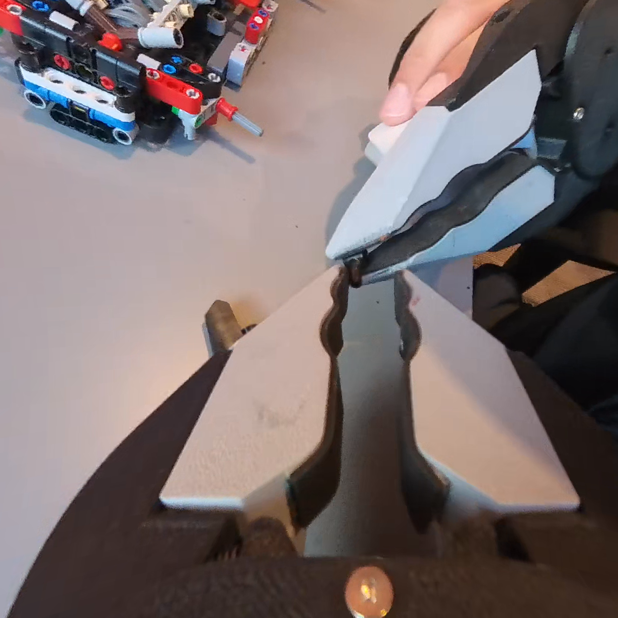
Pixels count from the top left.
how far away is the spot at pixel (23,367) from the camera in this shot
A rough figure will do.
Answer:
The depth is 6 in.
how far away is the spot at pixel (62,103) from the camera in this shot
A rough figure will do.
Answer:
The depth is 7 in.
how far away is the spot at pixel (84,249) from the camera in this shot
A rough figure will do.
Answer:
The depth is 7 in.
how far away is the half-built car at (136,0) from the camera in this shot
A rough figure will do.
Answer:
The depth is 7 in.
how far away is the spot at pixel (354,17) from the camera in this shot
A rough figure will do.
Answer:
The depth is 12 in.
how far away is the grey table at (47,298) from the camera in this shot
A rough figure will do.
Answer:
The depth is 6 in.
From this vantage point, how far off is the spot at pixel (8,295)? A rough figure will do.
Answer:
Roughly 6 in.
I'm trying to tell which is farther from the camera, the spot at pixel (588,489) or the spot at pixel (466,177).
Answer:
The spot at pixel (466,177), it's more distant.
